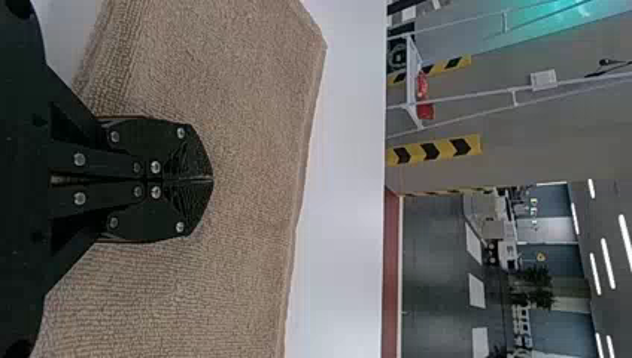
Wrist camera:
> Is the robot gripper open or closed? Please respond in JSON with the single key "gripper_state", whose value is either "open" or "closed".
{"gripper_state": "closed"}
> nearer the camera? pixel x=461, y=160 or pixel x=173, y=316
pixel x=173, y=316
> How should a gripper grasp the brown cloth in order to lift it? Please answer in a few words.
Pinch an edge or corner.
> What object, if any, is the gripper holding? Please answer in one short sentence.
The gripper does not appear to be holding any object.
> Find the distance between the tan towel near x=246, y=90 and the camera. Give it in cm. Number only.
26.9
